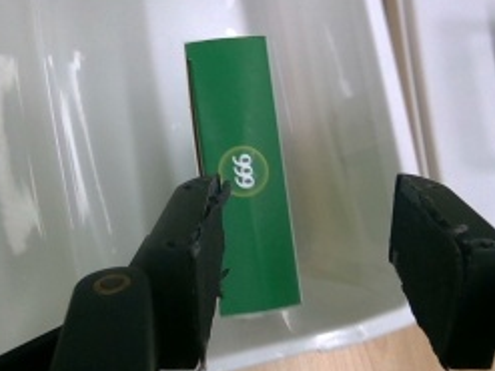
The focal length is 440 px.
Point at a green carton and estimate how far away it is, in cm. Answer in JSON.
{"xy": [235, 115], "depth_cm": 14.3}
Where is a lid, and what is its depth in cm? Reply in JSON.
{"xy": [493, 125], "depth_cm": 29.0}
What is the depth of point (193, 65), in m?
0.145
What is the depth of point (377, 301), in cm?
17.8
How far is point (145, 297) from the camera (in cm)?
6.5
